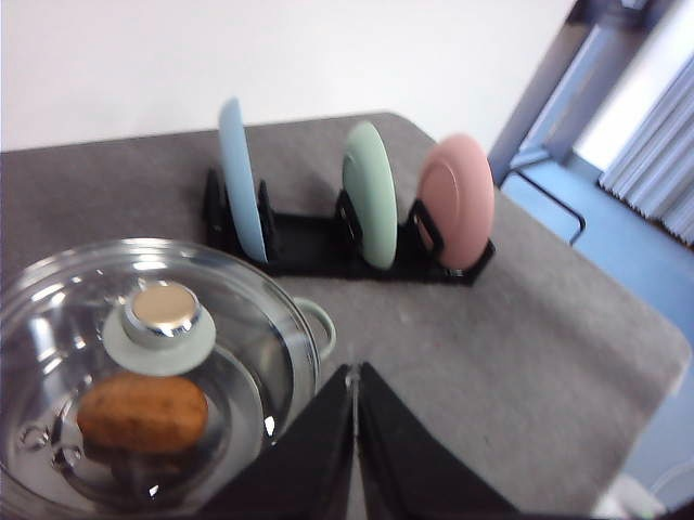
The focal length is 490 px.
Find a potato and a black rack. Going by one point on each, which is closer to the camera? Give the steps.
Potato: pixel (136, 412), depth ≈ 36.0 cm
Black rack: pixel (305, 246), depth ≈ 71.6 cm
Depths: 36.0 < 71.6
Answer: potato
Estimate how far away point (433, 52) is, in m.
1.18
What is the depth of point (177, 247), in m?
0.44
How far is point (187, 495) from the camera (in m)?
0.39
